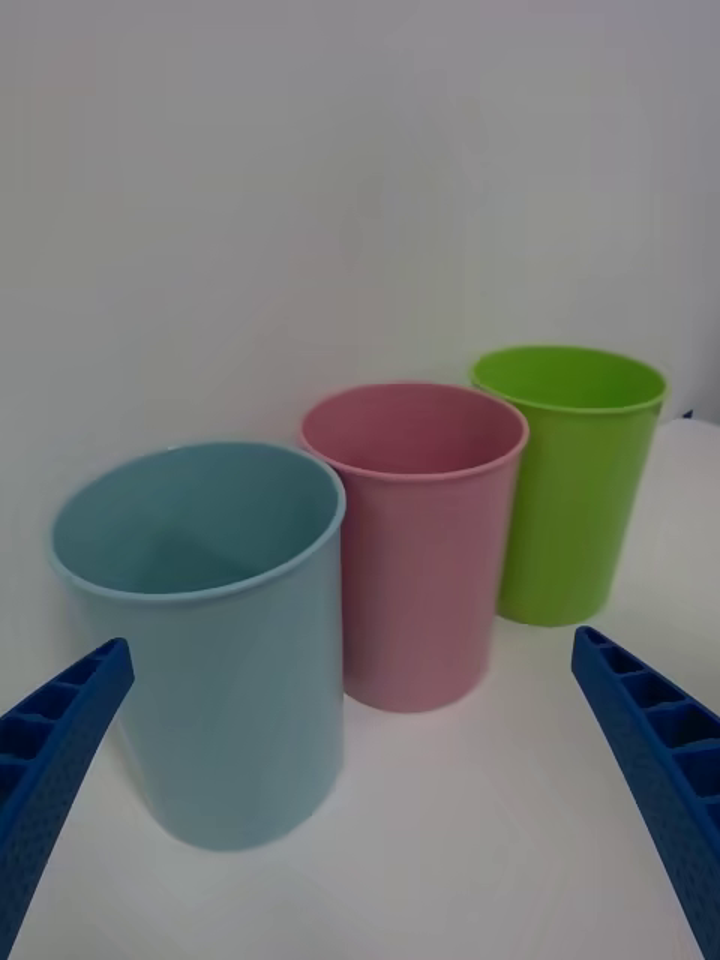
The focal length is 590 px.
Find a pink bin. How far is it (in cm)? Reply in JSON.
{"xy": [413, 533], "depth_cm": 37.9}
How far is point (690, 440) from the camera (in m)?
0.874
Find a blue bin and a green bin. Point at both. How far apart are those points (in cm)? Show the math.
Blue bin: at (212, 630), depth ≈ 27.9 cm
Green bin: at (570, 473), depth ≈ 46.7 cm
Offset across the image ≈ 25.0 cm
Depth offset = 46.7 - 27.9 = 18.8 cm
Straight-line distance = √(offset across the image² + depth offset²) = √(25.0² + 18.8²) = 31.3 cm
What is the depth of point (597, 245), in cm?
64.8
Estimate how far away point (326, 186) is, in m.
0.449
